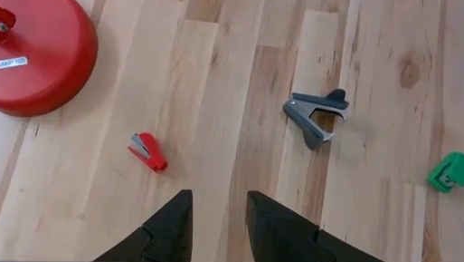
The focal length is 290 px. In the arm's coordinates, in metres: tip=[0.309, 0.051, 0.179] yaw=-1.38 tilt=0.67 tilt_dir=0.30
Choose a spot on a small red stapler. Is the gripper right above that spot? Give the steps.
Small red stapler: at (148, 152)
Where the gripper would land: (222, 236)
Error right in the picture: about -0.068 m
Error up in the picture: about 0.077 m
Picture right, in the arm's axes = (cos(yaw), sin(yaw)) = (cos(-1.38), sin(-1.38)) = (0.190, -0.982)
Picture up, in the arm's axes = (-sin(yaw), cos(yaw)) = (0.982, 0.190)
Move = error right * picture right + error up * picture up = -0.068 * (0.190, -0.982) + 0.077 * (0.982, 0.190) = (0.063, 0.081) m
Target = tip + move = (0.309, 0.051) + (0.063, 0.081) = (0.372, 0.132) m
Distance to move = sqrt(0.063^2 + 0.081^2) = 0.103 m
Lined up (within 0.02 m)? 0.103 >= 0.02, so no
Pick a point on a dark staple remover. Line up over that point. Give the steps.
Dark staple remover: at (316, 106)
Where the gripper would land: (222, 236)
Error right in the picture: about 0.092 m
Error up in the picture: about 0.116 m
Picture right, in the arm's axes = (cos(yaw), sin(yaw)) = (cos(-1.38), sin(-1.38)) = (0.190, -0.982)
Picture up, in the arm's axes = (-sin(yaw), cos(yaw)) = (0.982, 0.190)
Move = error right * picture right + error up * picture up = 0.092 * (0.190, -0.982) + 0.116 * (0.982, 0.190) = (0.131, -0.068) m
Target = tip + move = (0.309, 0.051) + (0.131, -0.068) = (0.440, -0.017) m
Distance to move = sqrt(0.131^2 + (-0.068)^2) = 0.148 m
Lined up to begin with (within 0.02 m)? 0.148 >= 0.02, so no
